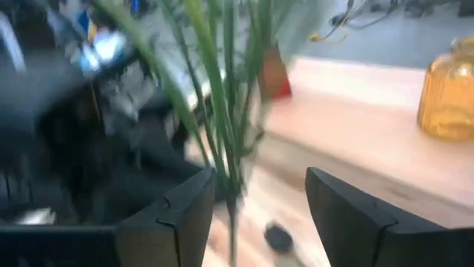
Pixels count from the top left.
gripper move toward the yellow vase ... 19.5 cm to the right / 0.2 cm up / 13.4 cm forward
